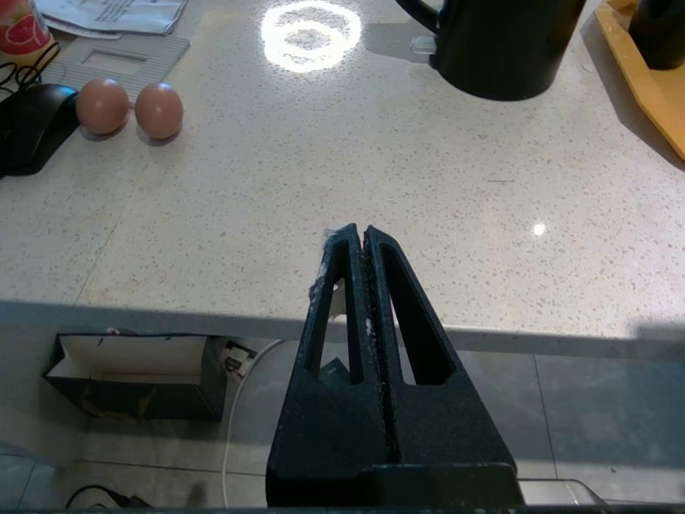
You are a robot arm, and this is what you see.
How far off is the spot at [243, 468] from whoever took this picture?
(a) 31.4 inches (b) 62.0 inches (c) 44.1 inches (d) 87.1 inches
c
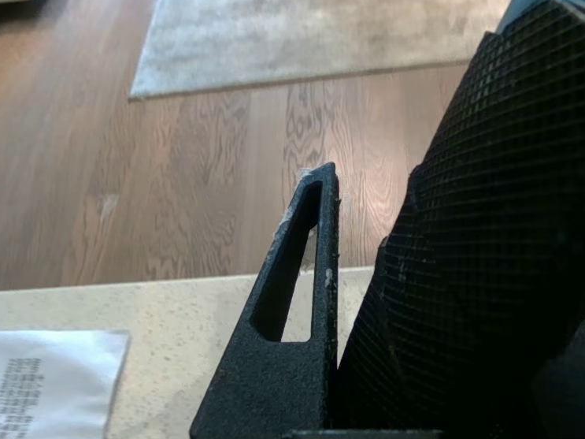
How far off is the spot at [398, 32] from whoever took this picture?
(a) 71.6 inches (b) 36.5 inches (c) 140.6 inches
a
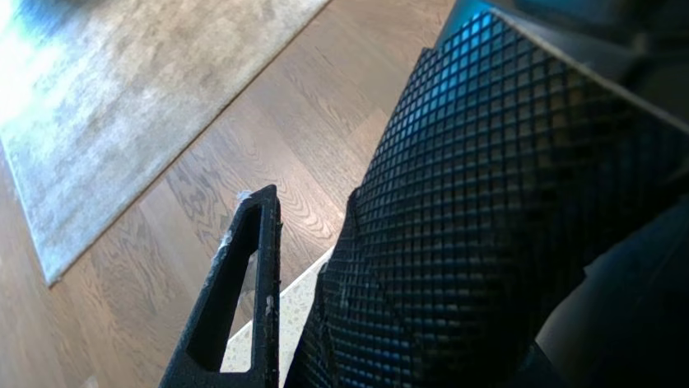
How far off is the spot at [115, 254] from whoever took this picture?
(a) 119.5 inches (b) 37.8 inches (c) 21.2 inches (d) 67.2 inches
d
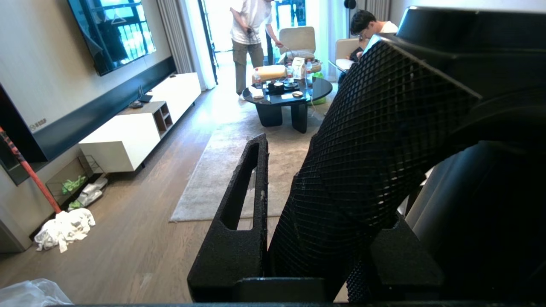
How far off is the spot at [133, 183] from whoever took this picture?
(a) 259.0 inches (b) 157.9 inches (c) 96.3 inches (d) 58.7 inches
c
